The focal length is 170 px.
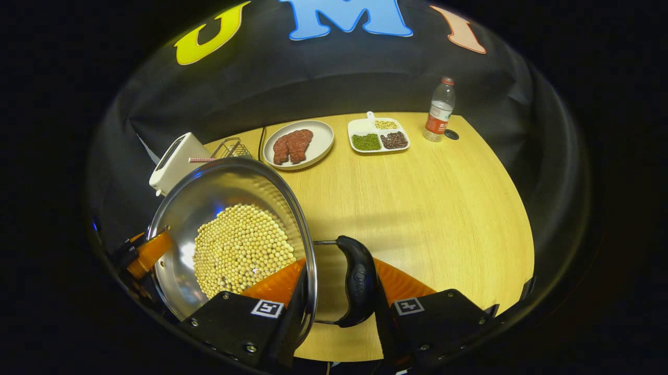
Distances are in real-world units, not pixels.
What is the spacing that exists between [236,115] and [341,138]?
1.364 ft

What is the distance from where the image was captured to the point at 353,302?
8.8cm

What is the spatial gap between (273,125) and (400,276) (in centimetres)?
65.1

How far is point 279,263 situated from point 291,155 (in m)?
0.32

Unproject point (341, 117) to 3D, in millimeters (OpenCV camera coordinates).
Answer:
(22, -289, 527)

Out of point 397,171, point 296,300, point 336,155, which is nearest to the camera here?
point 296,300

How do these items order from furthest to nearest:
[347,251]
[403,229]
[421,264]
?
1. [403,229]
2. [421,264]
3. [347,251]

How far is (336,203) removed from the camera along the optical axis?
1.136 feet

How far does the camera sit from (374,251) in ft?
0.90

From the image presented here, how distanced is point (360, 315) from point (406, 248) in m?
0.22

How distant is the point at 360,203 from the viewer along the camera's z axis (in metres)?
0.34

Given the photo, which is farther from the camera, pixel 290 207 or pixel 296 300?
pixel 290 207

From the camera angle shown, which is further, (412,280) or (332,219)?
(332,219)

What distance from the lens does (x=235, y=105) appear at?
0.44 meters

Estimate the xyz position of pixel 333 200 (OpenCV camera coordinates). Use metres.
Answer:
(-0.002, 0.021, 0.352)

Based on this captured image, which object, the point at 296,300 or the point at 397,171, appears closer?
the point at 296,300

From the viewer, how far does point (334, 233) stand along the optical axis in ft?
1.01

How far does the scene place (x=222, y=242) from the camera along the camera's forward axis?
0.590ft

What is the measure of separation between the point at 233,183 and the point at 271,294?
0.540ft

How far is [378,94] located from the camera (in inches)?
17.50

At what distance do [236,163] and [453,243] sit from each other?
1.246 feet

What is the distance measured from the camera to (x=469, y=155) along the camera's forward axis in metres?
0.36

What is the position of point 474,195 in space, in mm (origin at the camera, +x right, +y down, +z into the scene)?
(328, 11, 293)
